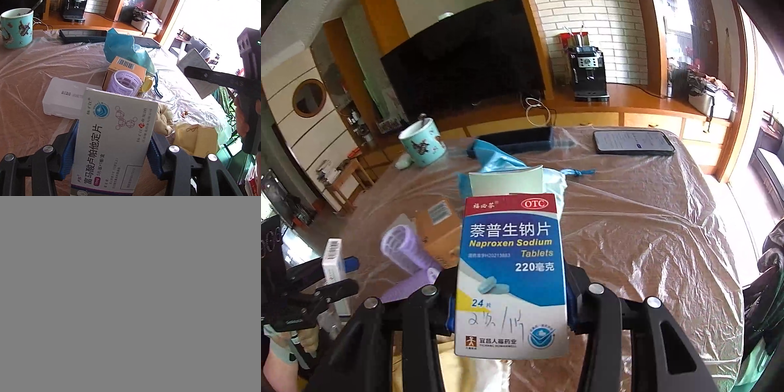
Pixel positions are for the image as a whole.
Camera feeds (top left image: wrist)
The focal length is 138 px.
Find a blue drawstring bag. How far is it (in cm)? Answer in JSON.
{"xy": [125, 47], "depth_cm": 25.8}
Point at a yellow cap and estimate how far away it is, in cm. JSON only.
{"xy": [148, 84], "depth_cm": 26.4}
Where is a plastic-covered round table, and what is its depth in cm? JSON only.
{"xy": [0, 101], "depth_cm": 16.2}
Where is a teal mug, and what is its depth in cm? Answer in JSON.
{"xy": [17, 28], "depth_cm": 22.7}
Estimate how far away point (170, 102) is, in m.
0.278
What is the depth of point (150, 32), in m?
1.617
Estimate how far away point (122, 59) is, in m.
0.228
